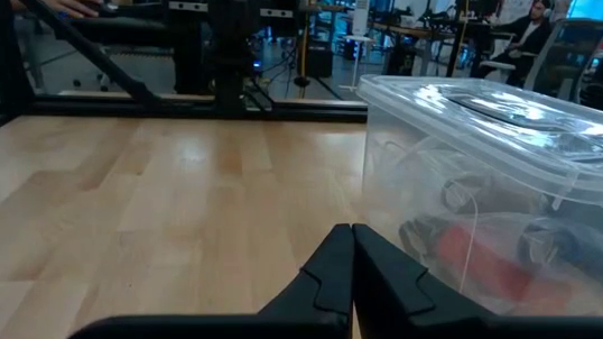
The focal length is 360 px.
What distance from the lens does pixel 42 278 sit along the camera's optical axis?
0.296 m

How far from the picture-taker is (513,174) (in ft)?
0.700

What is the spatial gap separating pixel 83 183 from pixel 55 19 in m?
0.340

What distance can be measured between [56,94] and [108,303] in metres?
0.568

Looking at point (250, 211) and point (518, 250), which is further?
point (250, 211)

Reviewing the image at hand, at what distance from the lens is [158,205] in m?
0.408

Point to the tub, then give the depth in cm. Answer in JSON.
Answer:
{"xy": [493, 189], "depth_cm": 24.4}

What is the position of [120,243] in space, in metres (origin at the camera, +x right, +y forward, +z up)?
(-0.170, 0.345, -0.069)

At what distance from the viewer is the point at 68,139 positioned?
0.547 metres

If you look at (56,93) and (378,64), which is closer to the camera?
(56,93)

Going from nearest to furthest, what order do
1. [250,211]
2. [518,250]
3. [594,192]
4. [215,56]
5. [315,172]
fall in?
[594,192]
[518,250]
[250,211]
[315,172]
[215,56]

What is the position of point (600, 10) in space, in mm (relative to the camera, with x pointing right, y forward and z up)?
(3396, 3969, 1804)

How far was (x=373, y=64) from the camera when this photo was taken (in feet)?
16.405

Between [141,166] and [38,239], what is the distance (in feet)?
0.551

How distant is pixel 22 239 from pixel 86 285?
0.322ft

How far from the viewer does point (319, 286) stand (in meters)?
0.066

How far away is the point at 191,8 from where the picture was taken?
508 mm

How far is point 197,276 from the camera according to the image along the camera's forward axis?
0.313 m
